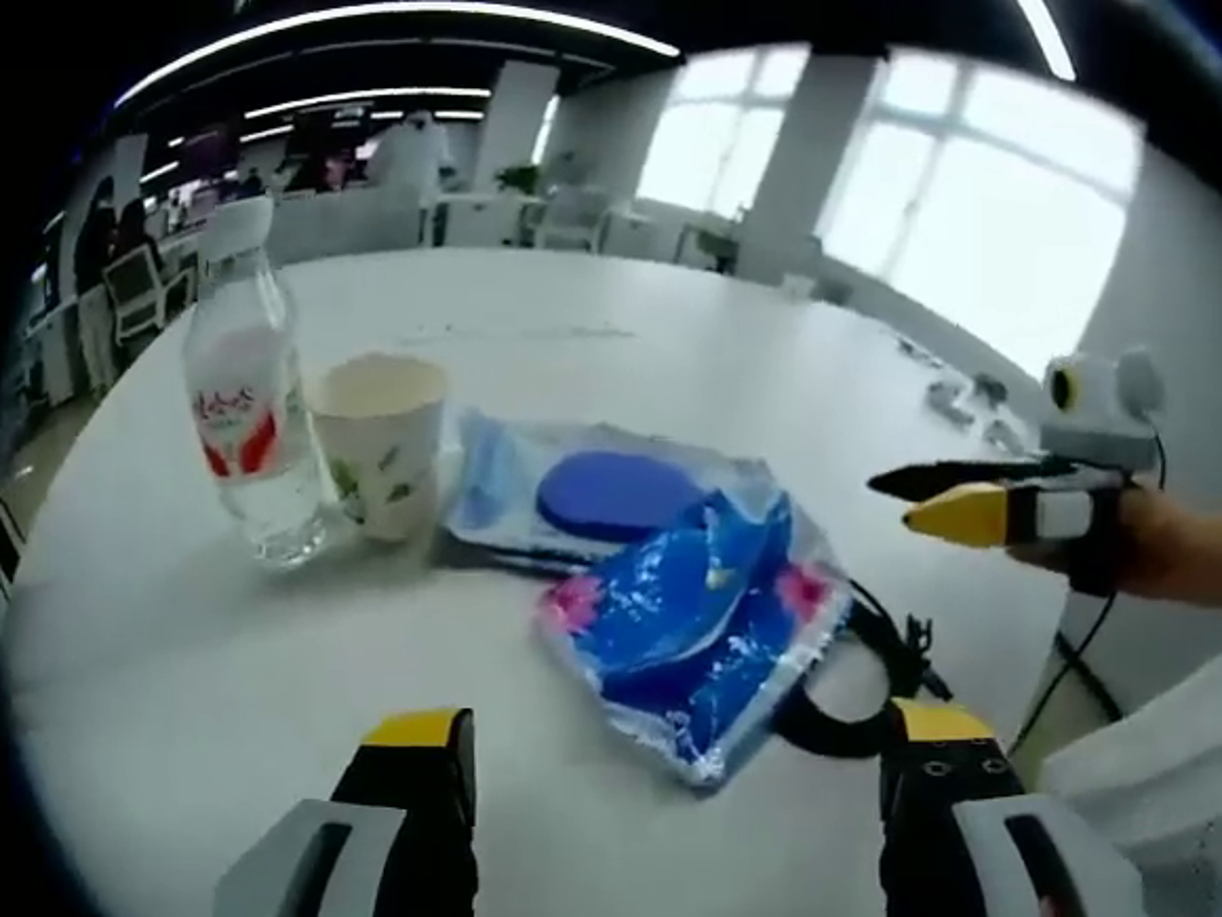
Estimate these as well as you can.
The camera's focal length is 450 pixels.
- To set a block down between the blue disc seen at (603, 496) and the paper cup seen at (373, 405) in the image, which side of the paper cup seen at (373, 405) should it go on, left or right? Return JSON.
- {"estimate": "right"}
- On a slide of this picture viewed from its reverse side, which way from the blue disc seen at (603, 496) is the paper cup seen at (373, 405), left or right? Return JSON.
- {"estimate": "right"}
